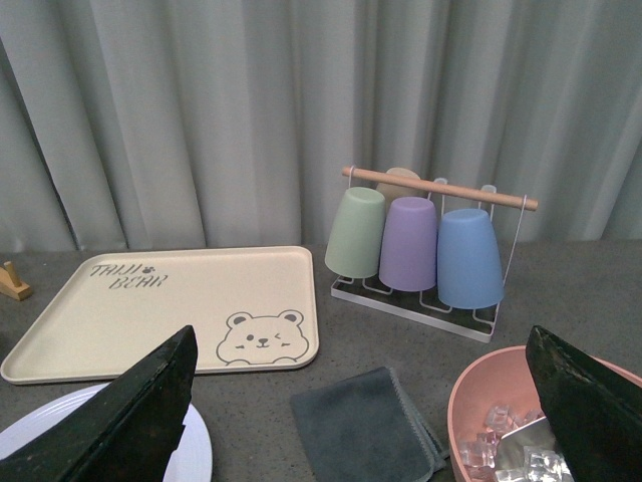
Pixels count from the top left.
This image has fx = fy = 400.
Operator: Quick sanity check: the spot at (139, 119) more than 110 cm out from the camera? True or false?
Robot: false
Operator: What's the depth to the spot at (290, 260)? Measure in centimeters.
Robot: 67.9 cm
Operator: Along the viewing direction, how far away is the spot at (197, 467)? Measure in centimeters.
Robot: 35.6 cm
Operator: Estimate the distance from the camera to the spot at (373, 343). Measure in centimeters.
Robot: 50.7 cm
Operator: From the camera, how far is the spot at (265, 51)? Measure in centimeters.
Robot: 56.5 cm
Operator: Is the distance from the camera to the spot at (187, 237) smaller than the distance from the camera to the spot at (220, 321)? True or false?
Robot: false
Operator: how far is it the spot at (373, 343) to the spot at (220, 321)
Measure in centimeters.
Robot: 21.0 cm
